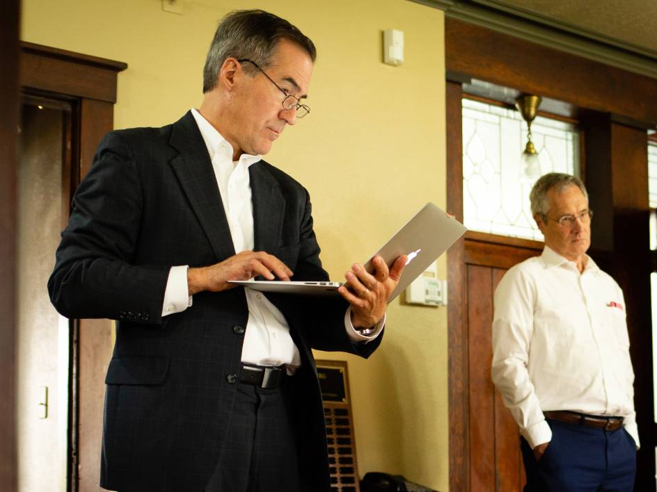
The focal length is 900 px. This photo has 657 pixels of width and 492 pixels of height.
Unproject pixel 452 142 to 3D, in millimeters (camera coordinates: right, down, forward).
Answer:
(525, -442, 3868)

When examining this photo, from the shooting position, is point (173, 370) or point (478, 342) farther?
point (478, 342)

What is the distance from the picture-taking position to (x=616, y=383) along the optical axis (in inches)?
121

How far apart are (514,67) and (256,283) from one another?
9.39 feet

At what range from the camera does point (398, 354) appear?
3.53m

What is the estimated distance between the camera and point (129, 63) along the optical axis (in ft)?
9.91

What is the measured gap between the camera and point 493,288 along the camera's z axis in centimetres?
402

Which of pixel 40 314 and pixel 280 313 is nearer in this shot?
pixel 280 313

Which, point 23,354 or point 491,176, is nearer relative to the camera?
point 23,354

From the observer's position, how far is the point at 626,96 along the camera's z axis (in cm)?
448

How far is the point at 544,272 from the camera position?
126 inches

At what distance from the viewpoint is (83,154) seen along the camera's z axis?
2.90m

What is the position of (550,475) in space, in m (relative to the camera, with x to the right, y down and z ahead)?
(0.71, 0.73, 2.92)

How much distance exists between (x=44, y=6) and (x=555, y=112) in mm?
2538

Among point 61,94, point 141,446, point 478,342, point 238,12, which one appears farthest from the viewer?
point 478,342

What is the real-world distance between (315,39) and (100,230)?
2049 mm

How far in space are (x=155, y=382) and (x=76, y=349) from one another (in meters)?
1.34

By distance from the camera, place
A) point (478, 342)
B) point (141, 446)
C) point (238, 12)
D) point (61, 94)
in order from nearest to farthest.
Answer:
point (141, 446), point (238, 12), point (61, 94), point (478, 342)

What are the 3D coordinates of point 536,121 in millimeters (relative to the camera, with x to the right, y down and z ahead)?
(1007, -600, 4412)

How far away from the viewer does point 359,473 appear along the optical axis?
3.32m

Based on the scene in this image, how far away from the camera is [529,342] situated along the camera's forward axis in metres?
3.11

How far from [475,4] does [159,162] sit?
264cm

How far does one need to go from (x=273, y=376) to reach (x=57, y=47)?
1.65 m
